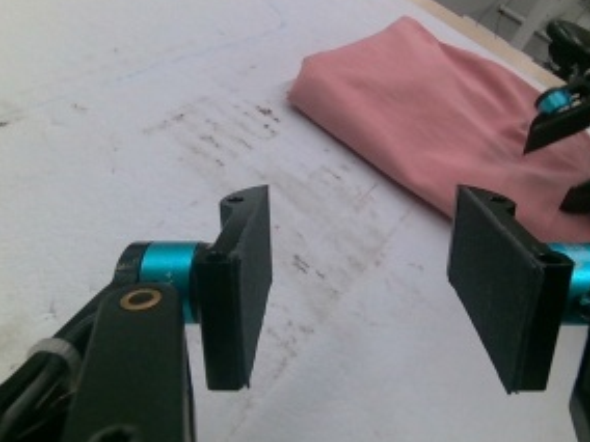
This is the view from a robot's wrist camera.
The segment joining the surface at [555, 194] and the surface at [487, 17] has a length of 296.3 cm.
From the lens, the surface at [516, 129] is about 30.7 cm away.
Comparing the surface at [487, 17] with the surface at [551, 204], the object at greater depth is the surface at [487, 17].
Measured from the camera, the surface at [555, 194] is 26.5 cm away.
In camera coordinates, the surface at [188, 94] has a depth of 25.1 cm.
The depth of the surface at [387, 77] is 29.4 cm.
